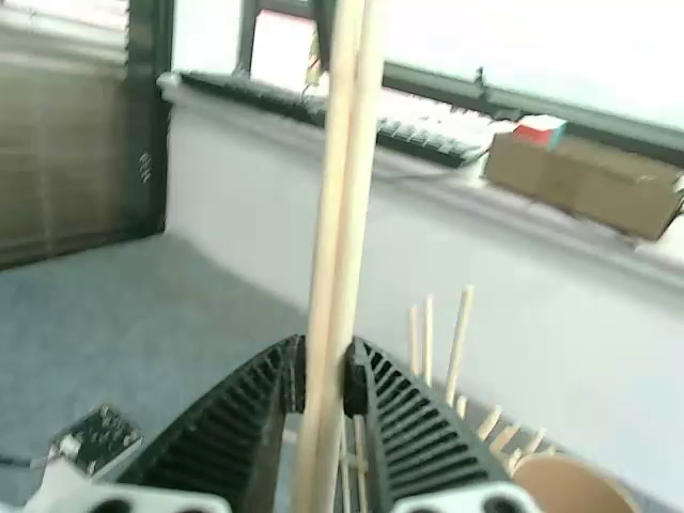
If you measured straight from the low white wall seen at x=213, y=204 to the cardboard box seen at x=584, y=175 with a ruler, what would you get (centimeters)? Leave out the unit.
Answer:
58
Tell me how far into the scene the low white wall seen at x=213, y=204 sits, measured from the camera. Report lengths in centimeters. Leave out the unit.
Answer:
82
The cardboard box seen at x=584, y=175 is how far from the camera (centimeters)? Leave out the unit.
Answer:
45
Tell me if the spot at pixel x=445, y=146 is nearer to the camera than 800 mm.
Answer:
yep
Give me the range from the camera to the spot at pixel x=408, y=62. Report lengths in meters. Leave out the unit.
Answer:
0.71
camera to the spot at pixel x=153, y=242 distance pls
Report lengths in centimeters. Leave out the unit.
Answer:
82
